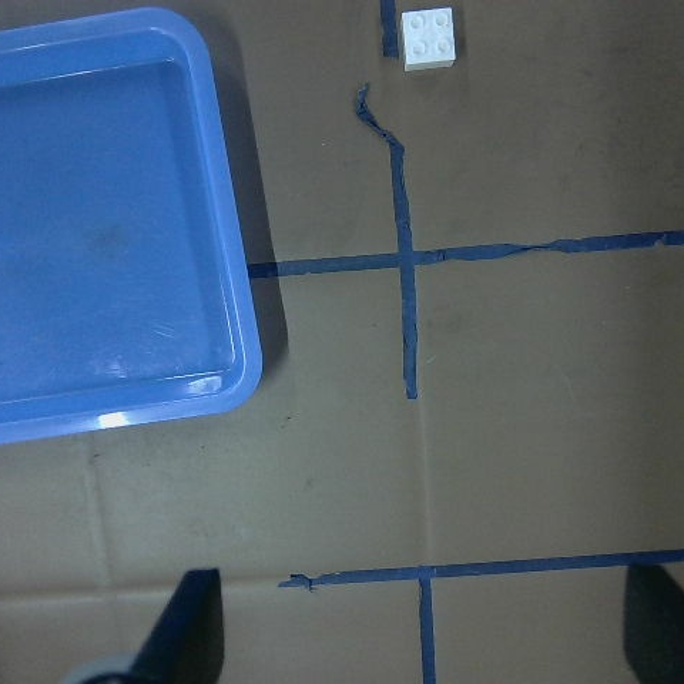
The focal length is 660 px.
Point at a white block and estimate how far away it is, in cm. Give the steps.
Location: (429, 46)
Endpoints: (403, 41), (454, 36)
Size in pixels = √((454 − 403)² + (41 − 36)²) = 51 px
Real size ≈ 3.3 cm
Distance from the camera = focal length × real size ÷ size in pixels = 660 × 3.3 ÷ 51 = 42.7 cm
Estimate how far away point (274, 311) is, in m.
0.47
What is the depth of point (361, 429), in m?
0.49
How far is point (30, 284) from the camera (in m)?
0.47
